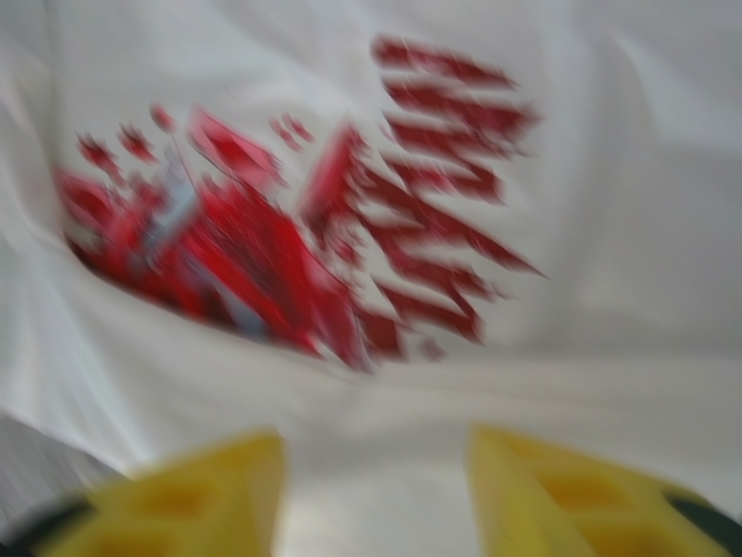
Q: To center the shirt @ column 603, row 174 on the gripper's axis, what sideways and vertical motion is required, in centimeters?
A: 7.4 centimeters right and 4.0 centimeters up.
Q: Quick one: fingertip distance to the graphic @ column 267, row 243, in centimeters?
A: Approx. 13.2 centimeters.
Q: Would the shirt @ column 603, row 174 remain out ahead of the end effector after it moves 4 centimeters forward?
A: Yes.
